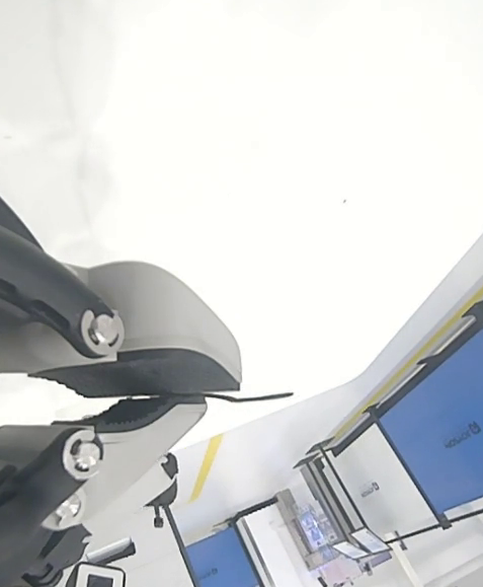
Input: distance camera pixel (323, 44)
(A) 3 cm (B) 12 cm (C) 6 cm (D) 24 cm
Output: D
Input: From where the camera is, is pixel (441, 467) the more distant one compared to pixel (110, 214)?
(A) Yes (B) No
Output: A
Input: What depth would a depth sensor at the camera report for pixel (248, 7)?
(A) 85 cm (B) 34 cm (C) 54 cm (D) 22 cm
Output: D
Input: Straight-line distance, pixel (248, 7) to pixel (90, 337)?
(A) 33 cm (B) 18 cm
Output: B
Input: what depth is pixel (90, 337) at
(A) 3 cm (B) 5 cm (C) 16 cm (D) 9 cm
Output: D
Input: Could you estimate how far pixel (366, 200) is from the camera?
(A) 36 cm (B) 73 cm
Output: A
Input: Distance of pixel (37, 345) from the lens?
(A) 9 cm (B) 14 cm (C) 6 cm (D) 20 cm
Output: A
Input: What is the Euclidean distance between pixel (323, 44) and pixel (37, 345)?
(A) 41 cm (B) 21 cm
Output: B
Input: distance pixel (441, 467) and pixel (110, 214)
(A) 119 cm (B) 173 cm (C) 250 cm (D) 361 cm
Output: C
